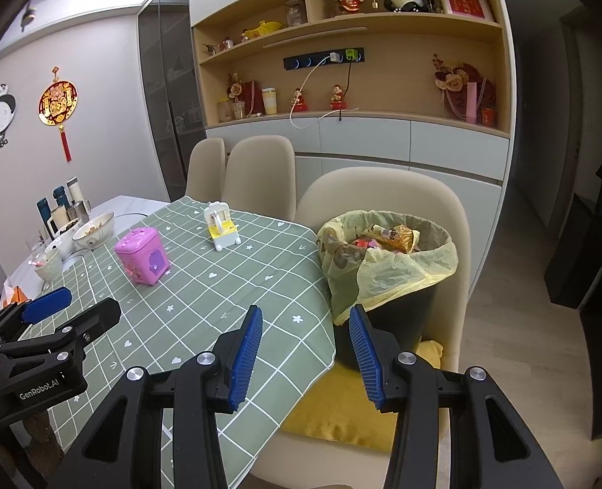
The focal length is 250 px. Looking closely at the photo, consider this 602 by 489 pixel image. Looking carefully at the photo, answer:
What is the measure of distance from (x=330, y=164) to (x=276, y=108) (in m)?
0.609

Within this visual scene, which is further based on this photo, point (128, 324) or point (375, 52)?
point (375, 52)

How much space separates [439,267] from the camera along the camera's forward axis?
0.292 meters

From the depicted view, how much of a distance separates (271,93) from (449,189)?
1.282m

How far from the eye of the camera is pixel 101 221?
2.130ft

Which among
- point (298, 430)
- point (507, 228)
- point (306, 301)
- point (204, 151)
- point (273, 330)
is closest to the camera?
point (273, 330)

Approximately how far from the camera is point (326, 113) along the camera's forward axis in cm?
98.9

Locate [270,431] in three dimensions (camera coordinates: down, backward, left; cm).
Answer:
(19.9, -20.6, 3.3)

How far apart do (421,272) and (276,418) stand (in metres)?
0.240

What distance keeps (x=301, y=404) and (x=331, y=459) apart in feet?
0.502

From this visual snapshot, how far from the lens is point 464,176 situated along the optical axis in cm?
80.9

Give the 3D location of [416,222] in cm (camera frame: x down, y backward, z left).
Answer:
(-4.4, -44.6, -22.7)

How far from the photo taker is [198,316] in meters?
0.340

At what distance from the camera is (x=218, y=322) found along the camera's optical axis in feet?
1.071

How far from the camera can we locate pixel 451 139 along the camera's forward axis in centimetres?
75.8

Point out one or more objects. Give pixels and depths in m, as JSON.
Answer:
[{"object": "yellow bag", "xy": [388, 261], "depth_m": 0.287}, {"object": "yellow cushion", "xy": [345, 405], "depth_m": 0.399}, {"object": "pink toy box", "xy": [143, 257], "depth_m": 0.375}]

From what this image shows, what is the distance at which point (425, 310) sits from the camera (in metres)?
0.361

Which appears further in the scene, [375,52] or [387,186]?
[375,52]
